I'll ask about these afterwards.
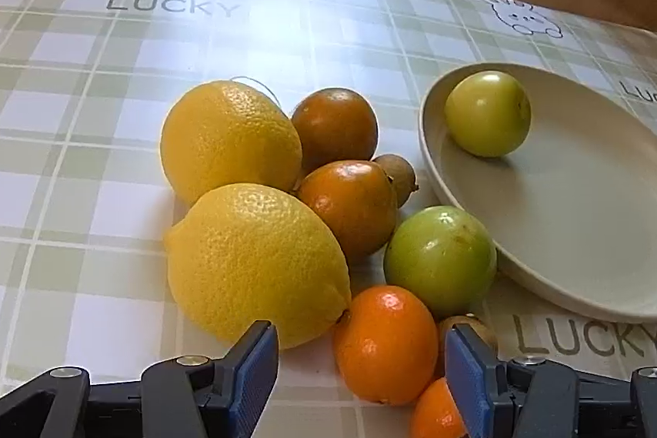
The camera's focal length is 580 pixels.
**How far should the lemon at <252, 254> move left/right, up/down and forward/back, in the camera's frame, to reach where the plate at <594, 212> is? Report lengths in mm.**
Right: 167 mm, up: 10 mm and forward: 136 mm.

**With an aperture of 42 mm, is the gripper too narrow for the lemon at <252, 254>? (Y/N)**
Y.

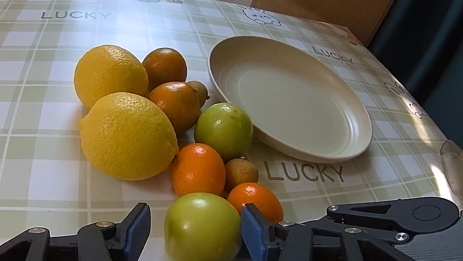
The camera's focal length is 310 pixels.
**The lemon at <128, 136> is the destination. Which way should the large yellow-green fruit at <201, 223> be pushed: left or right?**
Left.

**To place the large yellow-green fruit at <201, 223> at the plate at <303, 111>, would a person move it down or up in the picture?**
Up.

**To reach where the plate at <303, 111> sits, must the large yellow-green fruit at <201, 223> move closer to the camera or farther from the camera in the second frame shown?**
Farther.

